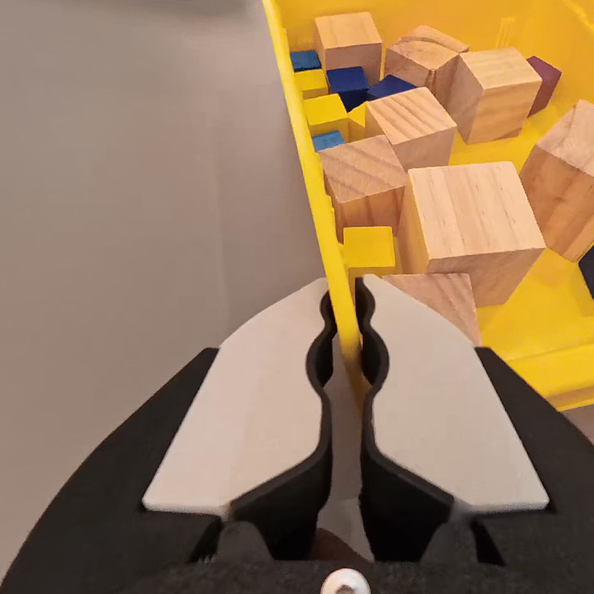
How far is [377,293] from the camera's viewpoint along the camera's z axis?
0.11 metres

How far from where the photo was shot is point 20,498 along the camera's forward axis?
186 mm

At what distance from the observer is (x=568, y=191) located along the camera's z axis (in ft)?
0.61

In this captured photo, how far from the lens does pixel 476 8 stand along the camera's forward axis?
11.17 inches

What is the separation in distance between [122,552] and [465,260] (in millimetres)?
152

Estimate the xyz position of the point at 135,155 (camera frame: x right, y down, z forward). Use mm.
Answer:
(-102, -93, 292)

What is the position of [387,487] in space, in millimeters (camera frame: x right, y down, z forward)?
(16, 33, 67)

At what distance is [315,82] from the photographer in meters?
0.28

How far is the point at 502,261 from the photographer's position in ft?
0.55

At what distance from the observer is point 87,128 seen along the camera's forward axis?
310mm

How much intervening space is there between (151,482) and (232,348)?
3.5 centimetres

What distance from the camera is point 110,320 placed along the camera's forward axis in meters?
0.23

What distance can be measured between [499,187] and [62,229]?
0.24 m

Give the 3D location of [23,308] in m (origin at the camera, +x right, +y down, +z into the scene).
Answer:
(-0.140, 0.007, 0.237)

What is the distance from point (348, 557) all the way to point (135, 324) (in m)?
0.15

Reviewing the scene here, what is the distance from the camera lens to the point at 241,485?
66 millimetres

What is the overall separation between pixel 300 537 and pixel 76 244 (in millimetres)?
201
